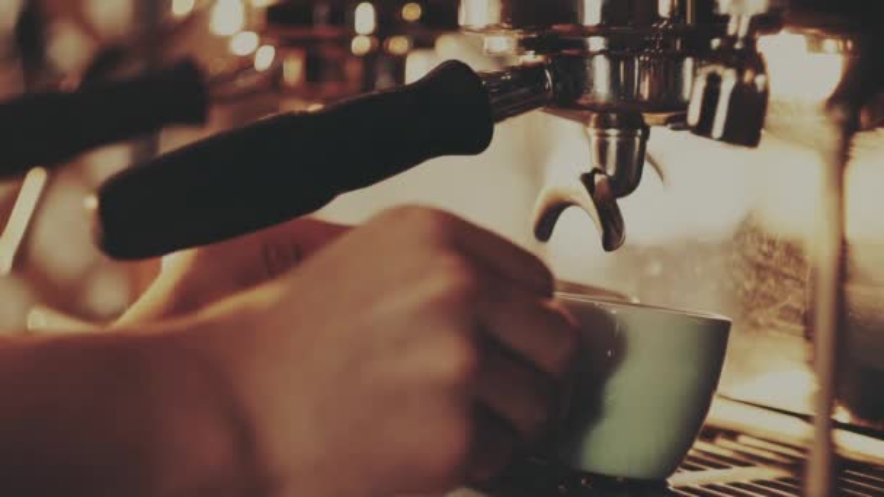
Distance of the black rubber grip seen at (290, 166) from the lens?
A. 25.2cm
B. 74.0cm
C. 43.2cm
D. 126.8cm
C
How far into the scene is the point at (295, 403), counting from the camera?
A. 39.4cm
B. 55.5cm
A
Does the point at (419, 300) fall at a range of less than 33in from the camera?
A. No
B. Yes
B
